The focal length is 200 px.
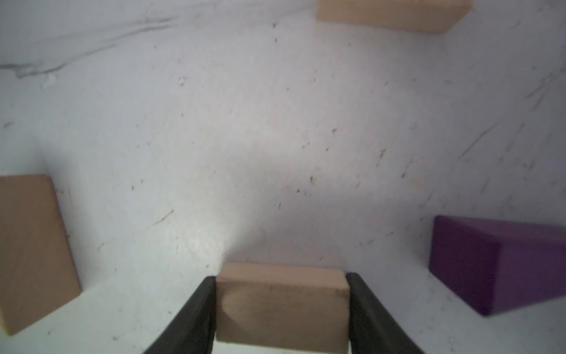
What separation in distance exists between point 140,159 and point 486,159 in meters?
0.170

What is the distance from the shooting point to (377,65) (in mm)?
94

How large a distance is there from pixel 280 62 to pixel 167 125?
64 mm

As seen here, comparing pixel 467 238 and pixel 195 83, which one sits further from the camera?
pixel 195 83

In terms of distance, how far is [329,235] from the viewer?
101 mm

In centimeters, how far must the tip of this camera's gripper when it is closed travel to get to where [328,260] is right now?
2.7

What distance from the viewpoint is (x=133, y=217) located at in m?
0.107

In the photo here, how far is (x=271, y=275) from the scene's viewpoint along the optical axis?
9.0cm

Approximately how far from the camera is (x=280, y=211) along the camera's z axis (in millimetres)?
102

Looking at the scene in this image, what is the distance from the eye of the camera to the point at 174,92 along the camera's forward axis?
101 millimetres

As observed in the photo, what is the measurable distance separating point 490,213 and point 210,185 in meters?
0.136

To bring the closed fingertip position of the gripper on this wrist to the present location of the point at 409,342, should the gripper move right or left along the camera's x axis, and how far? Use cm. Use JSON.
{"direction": "right", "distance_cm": 3.8}

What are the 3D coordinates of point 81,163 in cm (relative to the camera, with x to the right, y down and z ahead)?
(-10.7, -0.5, 10.7)

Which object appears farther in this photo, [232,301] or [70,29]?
[70,29]

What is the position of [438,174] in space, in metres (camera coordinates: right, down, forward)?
(0.076, 0.000, 0.095)

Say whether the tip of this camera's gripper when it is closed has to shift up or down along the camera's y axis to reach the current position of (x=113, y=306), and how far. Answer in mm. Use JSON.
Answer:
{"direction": "down", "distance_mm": 18}

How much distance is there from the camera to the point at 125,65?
0.103 metres

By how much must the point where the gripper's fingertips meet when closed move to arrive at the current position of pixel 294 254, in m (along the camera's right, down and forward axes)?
(0.007, -0.012, 0.007)

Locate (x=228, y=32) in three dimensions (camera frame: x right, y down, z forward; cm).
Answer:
(-2.6, -6.5, 9.8)

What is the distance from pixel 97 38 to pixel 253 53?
0.083 m

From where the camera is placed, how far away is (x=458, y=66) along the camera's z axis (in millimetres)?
92

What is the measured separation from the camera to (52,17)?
10.5cm

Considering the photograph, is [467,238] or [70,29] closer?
[467,238]

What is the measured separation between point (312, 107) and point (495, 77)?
84mm

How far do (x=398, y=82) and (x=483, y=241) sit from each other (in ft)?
0.231
